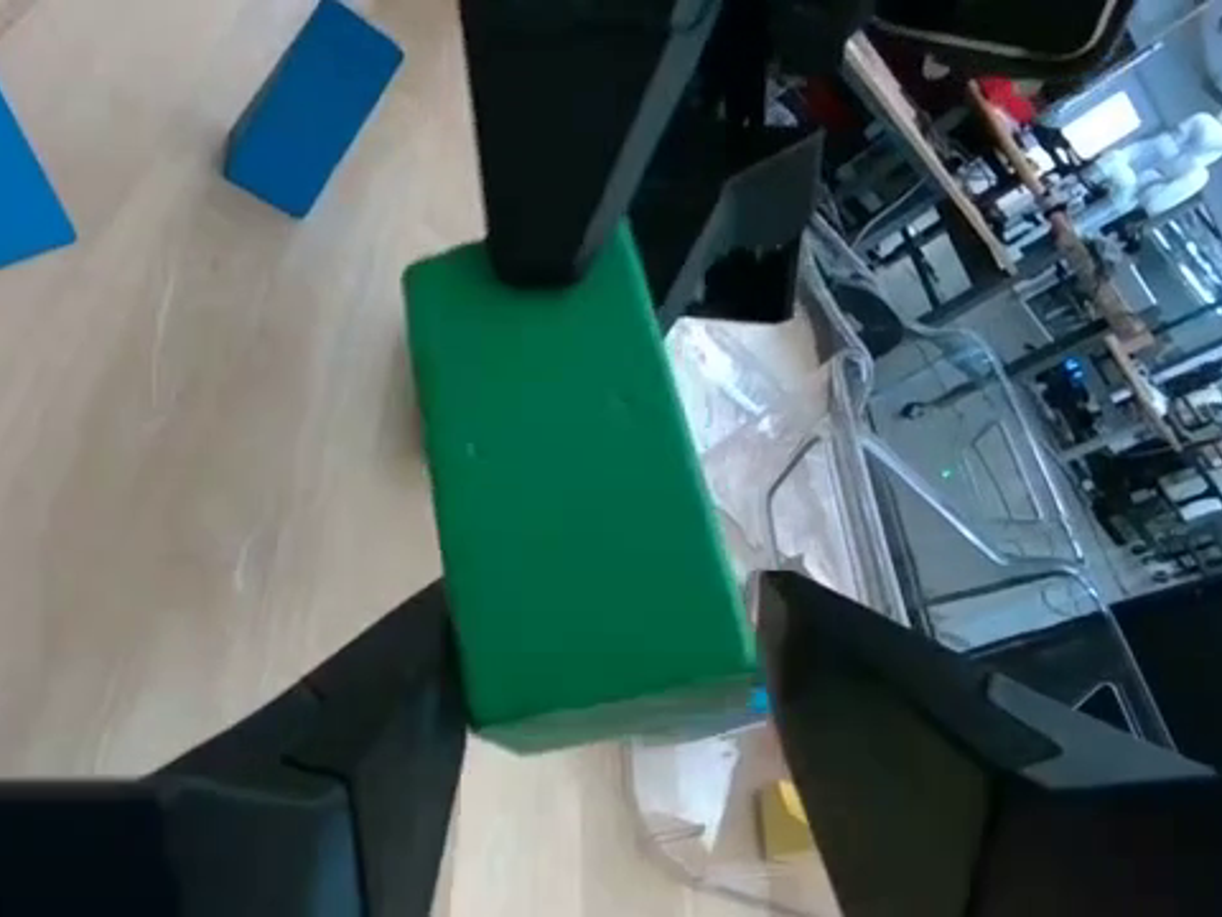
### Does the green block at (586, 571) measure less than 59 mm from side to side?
Yes.

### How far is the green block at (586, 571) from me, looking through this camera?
0.08 m.

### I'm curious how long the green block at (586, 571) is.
0.05 m.

